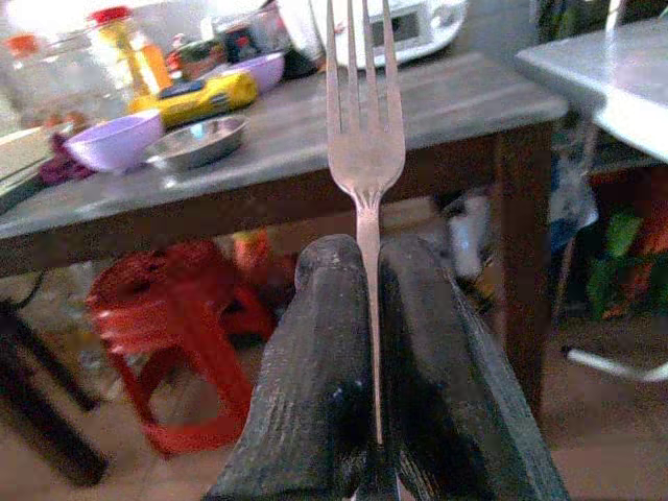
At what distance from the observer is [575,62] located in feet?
1.911

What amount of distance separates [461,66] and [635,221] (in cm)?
53.2

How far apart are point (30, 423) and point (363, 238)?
112.5 centimetres

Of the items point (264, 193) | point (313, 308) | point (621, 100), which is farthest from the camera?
point (264, 193)

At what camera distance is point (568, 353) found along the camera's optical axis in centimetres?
101.1

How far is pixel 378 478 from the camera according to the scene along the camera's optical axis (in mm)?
73

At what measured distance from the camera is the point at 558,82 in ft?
1.853

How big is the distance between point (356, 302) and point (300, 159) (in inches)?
17.67

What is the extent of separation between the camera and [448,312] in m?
0.067

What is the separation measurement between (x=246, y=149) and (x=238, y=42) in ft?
1.856

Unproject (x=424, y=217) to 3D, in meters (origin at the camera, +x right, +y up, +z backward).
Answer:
(0.238, 0.077, -1.125)

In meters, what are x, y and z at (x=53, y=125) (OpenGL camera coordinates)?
(-0.677, 0.292, -1.015)

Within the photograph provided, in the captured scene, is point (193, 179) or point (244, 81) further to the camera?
point (244, 81)

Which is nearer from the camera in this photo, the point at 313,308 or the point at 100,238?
the point at 313,308

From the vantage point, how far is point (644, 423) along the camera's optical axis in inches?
33.91

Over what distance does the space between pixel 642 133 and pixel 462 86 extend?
24.8 centimetres

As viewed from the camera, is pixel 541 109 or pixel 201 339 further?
pixel 201 339

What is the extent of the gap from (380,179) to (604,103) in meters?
0.464

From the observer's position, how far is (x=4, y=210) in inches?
25.00

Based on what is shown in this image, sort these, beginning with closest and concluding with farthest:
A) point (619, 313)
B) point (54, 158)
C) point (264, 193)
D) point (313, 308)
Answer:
1. point (313, 308)
2. point (264, 193)
3. point (54, 158)
4. point (619, 313)

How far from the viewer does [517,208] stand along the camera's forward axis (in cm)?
54.1

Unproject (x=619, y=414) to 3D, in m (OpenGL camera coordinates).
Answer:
(0.596, -0.352, -0.885)

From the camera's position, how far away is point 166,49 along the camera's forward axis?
1109 millimetres
